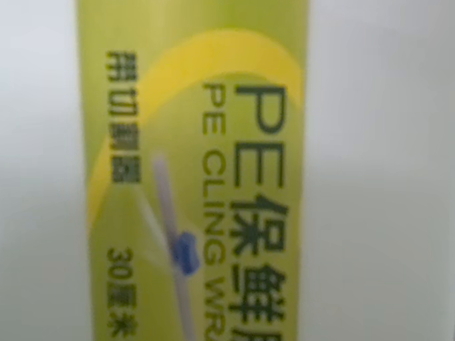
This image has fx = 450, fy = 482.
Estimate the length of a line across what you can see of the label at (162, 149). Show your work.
Physical size ≈ 3.1 cm
Opposite edges: (85, 149), (301, 149)
Size in pixels = 301 - 85 = 216 px
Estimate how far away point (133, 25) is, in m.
0.062
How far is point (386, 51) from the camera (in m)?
0.063
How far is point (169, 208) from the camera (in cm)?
6.6
